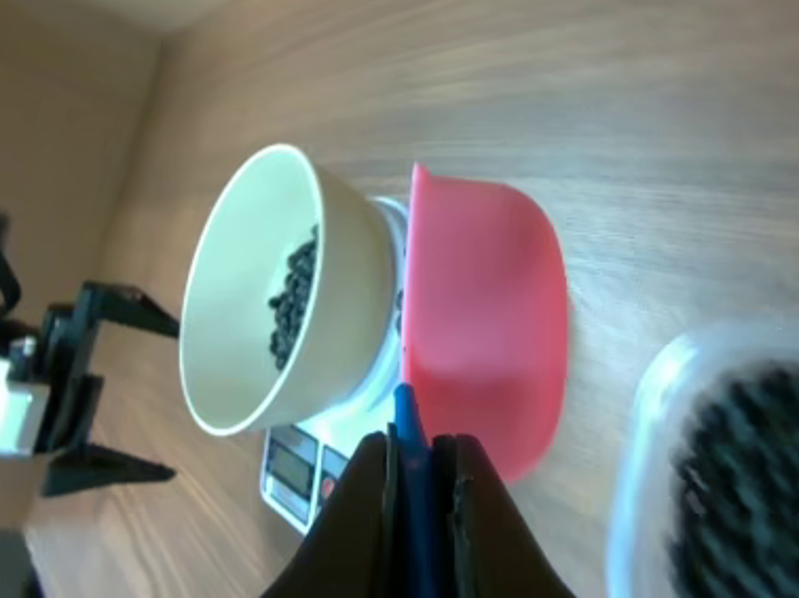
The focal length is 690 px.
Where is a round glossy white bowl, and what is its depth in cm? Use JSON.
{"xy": [284, 197], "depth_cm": 44.9}
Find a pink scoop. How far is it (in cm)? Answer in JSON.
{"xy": [480, 320], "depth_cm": 12.8}
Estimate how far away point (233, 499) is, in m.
0.55
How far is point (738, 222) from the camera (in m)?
0.28
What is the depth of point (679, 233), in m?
0.30
